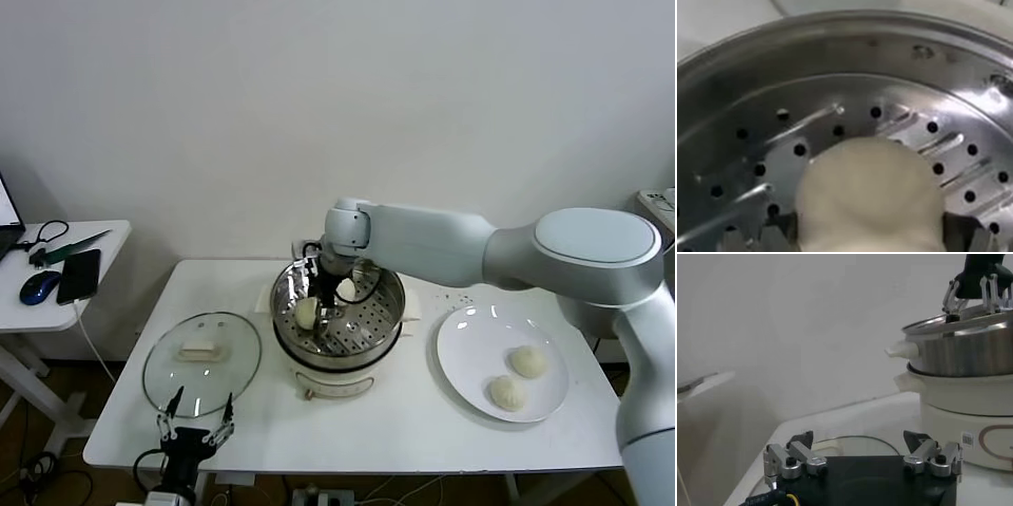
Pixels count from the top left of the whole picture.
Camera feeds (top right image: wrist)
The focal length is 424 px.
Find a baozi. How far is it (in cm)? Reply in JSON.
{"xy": [865, 199], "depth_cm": 21.4}
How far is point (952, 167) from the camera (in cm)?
24.7
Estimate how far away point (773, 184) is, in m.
0.23
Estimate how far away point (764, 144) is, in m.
0.24
